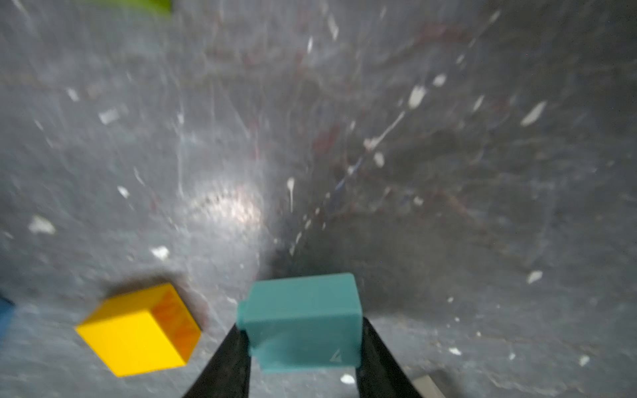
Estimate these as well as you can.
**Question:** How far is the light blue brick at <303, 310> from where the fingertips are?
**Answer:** It measures 2.4 cm.

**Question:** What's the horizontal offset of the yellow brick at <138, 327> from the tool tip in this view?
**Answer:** About 7.1 cm to the left.

